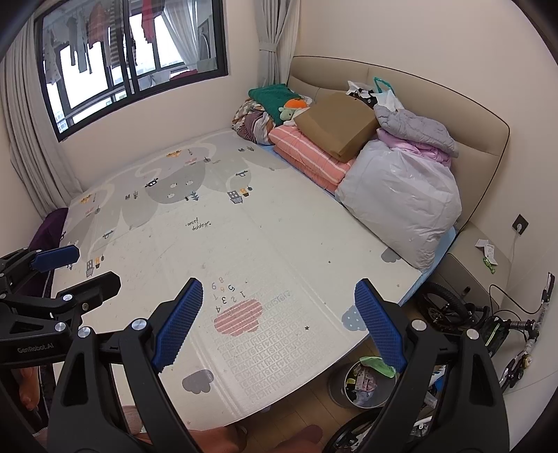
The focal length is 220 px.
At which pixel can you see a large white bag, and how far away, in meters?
(401,199), 0.671 meters

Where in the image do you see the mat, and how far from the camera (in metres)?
(244, 223), 0.888 metres

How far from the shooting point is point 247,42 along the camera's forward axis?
1247 millimetres

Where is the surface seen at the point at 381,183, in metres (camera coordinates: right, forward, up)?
(0.378, 0.719, 0.151)

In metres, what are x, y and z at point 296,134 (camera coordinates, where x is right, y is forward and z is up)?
(0.101, 1.113, 0.496)

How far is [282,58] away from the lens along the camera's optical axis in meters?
1.423

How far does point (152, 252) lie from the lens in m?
0.778

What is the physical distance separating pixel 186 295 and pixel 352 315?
628mm

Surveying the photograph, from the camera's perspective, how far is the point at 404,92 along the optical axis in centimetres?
82.7

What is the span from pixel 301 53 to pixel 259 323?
192.5 cm

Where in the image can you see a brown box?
[338,122]

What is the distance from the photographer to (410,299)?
108.6cm

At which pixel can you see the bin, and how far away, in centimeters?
(363,387), 73.6 centimeters

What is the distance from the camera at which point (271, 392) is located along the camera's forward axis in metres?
0.448

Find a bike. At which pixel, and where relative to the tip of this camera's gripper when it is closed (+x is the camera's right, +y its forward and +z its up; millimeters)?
[450, 314], offset (850, 609, -410)

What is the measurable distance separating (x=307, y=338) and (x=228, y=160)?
1.091 m

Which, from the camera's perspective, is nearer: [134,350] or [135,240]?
[134,350]

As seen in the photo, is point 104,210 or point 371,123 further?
point 104,210

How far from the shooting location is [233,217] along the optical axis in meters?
0.913

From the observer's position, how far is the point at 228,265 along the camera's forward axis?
29.51 inches

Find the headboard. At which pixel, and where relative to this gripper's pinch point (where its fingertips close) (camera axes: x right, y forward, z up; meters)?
(436, 105), offset (0.758, 0.573, 0.610)

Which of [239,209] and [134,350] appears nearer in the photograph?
[134,350]

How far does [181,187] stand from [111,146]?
87.7 centimetres
